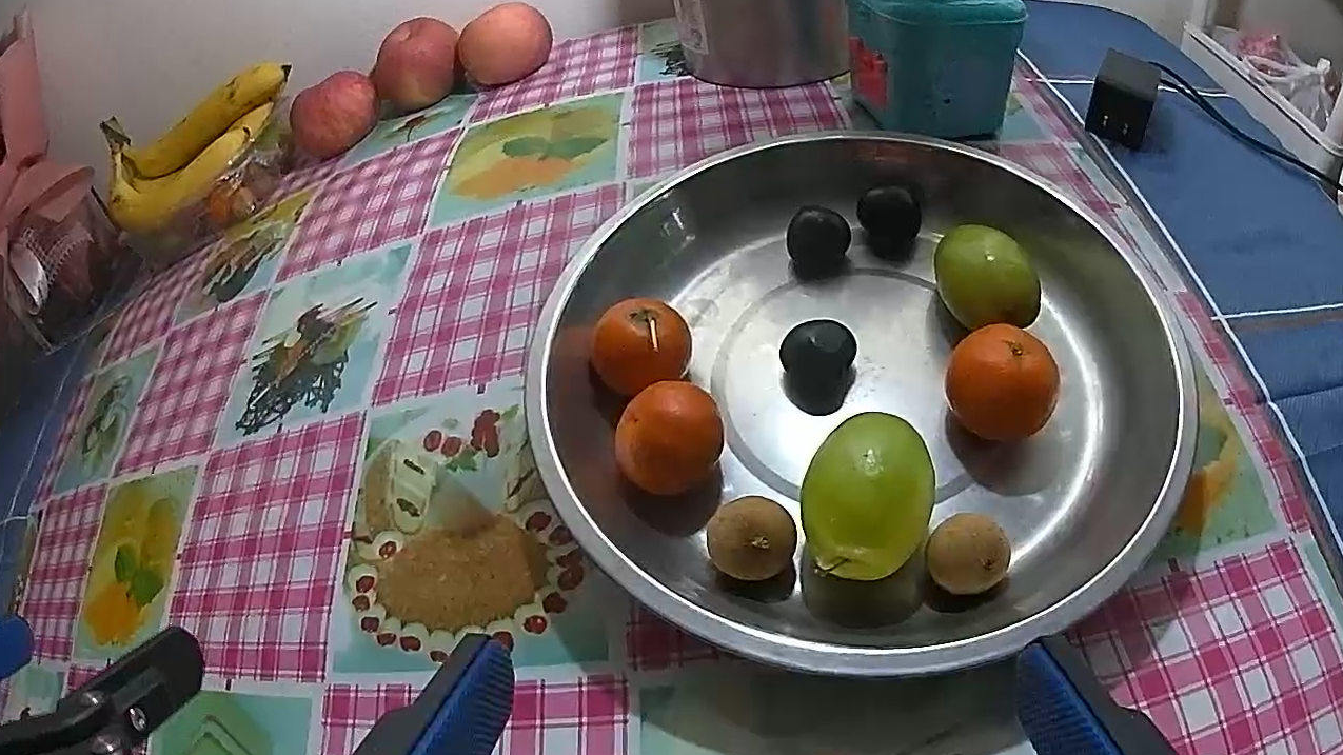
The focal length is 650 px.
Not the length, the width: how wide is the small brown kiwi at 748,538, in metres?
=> 0.026
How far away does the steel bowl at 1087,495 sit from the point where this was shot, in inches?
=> 7.8
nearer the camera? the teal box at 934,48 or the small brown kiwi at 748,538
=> small brown kiwi
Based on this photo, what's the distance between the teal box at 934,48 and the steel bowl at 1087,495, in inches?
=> 8.6
